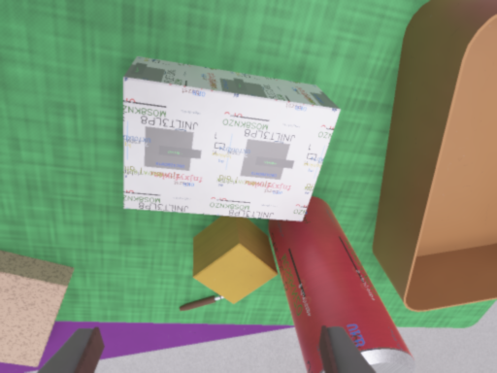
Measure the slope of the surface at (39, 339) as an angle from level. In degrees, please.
around 0 degrees
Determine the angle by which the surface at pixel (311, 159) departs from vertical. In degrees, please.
around 90 degrees
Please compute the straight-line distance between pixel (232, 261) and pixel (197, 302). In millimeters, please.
around 100 mm
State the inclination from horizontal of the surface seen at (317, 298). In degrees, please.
around 90 degrees
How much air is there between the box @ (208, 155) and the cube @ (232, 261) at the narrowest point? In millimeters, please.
around 24 mm
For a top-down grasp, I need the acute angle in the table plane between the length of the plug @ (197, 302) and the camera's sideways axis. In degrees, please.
around 16 degrees
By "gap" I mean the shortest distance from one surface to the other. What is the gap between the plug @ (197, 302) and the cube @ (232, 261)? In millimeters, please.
around 35 mm
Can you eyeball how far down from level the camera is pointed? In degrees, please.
around 56 degrees
